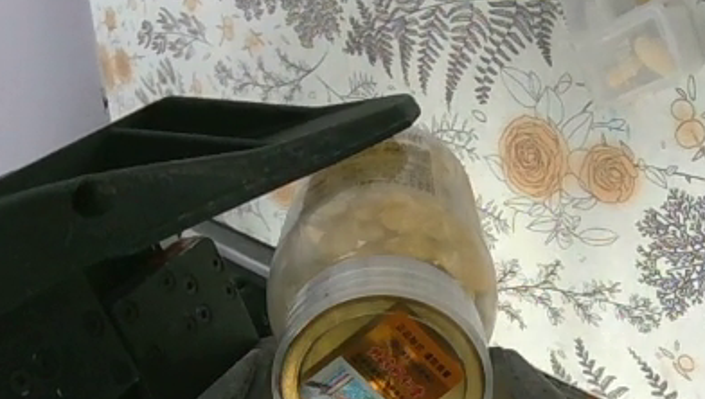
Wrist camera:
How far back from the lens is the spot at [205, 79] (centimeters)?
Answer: Maybe 57.6 cm.
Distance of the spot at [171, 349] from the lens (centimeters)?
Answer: About 21.4 cm from the camera.
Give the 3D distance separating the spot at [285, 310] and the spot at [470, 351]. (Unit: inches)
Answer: Just about 1.9 in.
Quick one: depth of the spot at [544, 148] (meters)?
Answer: Its depth is about 0.362 m.
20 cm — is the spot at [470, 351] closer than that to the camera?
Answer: yes
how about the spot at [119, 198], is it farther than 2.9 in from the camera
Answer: yes
